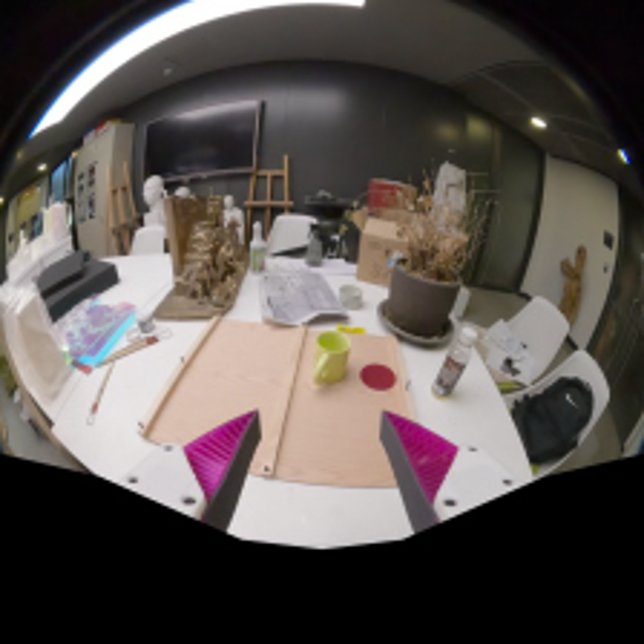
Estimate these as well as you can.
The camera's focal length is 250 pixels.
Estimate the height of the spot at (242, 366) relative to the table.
0.0 inches
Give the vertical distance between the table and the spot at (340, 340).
3.2 inches
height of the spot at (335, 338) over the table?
3.3 inches
